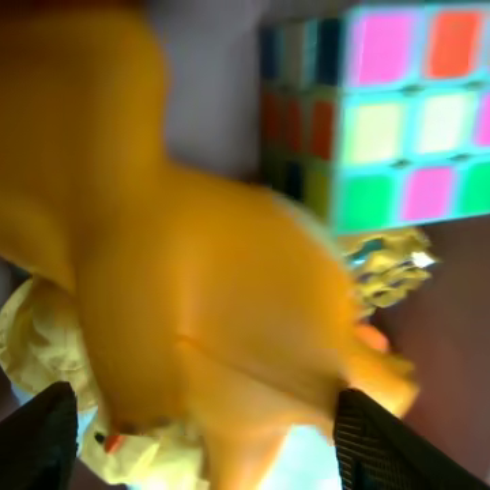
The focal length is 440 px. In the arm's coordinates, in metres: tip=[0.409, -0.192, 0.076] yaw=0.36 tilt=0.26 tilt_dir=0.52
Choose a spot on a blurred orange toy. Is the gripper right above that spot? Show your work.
Blurred orange toy: at (180, 272)
Going straight down, the gripper lands at: (203, 402)
Gap right in the image ≈ -0.003 m
Gap up in the image ≈ 0.028 m
Image right, in the arm's axes = (cos(yaw), sin(yaw)) = (cos(0.36), sin(0.36)) = (0.936, 0.352)
Image up, in the arm's axes = (-sin(yaw), cos(yaw)) = (-0.352, 0.936)
Move = gap right * image right + gap up * image up = -0.003 * (0.936, 0.352) + 0.028 * (-0.352, 0.936) = (-0.013, 0.025) m
New position = tip + move = (0.409, -0.192) + (-0.013, 0.025) = (0.396, -0.167) m
Length of the move = sqrt((-0.013)^2 + 0.025^2) = 0.028 m
Lined up (within 0.02 m)? 0.028 >= 0.02, so no
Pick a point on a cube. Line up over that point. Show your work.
Cube: at (425, 109)
Going straight down, the gripper lands at: (203, 402)
Gap right in the image ≈ 0.062 m
Gap up in the image ≈ 0.057 m
Image right, in the arm's axes = (cos(yaw), sin(yaw)) = (cos(0.36), sin(0.36)) = (0.936, 0.352)
Image up, in the arm's axes = (-sin(yaw), cos(yaw)) = (-0.352, 0.936)
Move = gap right * image right + gap up * image up = 0.062 * (0.936, 0.352) + 0.057 * (-0.352, 0.936) = (0.038, 0.075) m
New position = tip + move = (0.409, -0.192) + (0.038, 0.075) = (0.447, -0.117) m
Length of the move = sqrt(0.038^2 + 0.075^2) = 0.084 m
Lined up already (within 0.02 m)? 0.084 >= 0.02, so no
